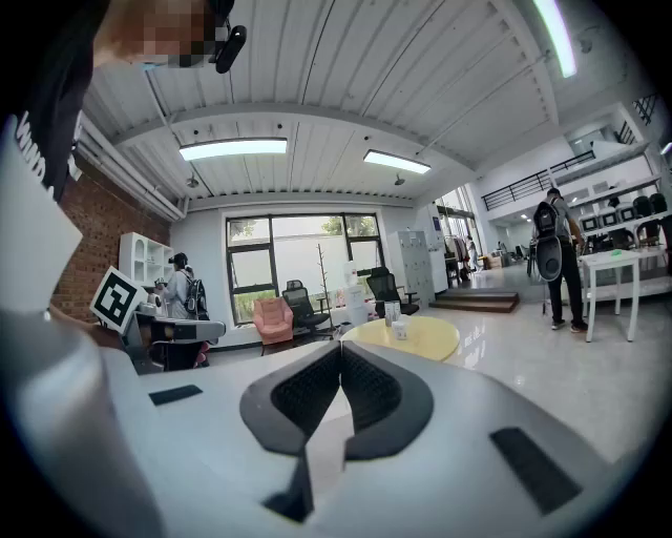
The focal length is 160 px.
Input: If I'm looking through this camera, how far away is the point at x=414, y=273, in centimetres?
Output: 335.7 cm.
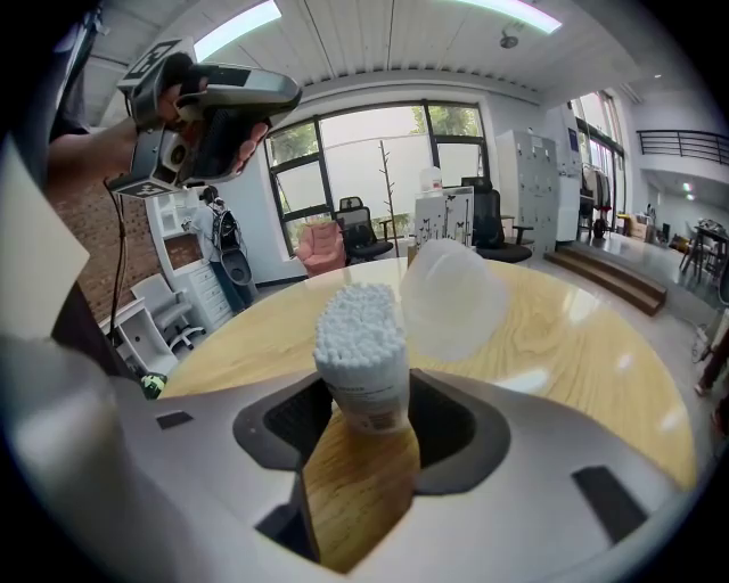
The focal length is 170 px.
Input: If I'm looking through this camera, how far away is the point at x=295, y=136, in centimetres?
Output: 215.7 cm.
